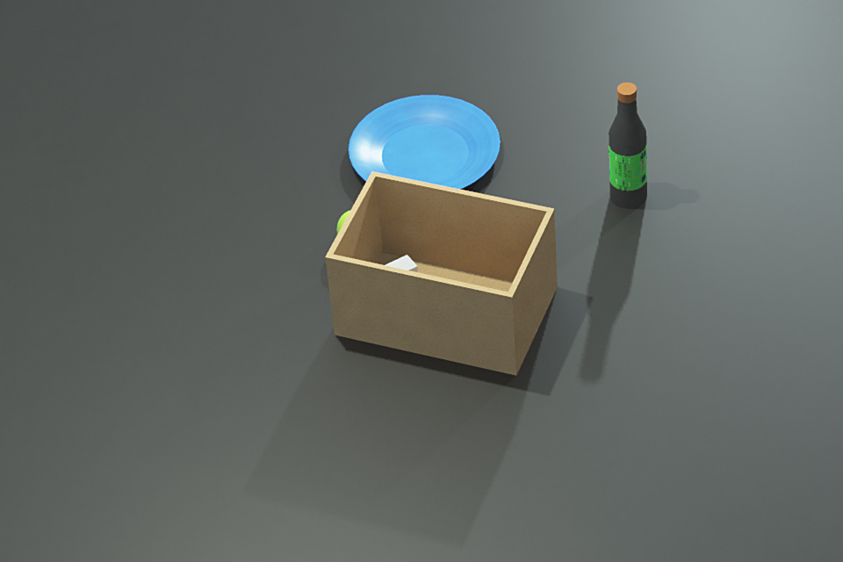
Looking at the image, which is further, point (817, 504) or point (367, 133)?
point (367, 133)

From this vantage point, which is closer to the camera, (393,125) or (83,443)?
(83,443)

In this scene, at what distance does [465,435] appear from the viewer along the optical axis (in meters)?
4.33

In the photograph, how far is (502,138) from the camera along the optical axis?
15.737ft

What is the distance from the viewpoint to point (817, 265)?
453.8cm

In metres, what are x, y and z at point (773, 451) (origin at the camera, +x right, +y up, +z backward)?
(0.521, -0.253, -4.268)

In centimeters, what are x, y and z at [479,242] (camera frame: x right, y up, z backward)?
(9.2, 6.0, -451.9)

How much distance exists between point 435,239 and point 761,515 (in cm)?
72.3

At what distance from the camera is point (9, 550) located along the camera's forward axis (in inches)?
166.30

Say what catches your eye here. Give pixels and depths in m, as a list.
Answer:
- bottle (628, 152): 4.570 m

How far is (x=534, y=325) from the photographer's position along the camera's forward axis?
4451 mm

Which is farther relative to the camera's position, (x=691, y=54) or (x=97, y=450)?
(x=691, y=54)

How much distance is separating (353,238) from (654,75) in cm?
71.8

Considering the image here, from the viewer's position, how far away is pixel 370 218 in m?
4.52

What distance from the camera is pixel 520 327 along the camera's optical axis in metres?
4.37

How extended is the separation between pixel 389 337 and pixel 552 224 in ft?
1.01

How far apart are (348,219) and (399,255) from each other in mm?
199

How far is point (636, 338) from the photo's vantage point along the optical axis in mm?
4450
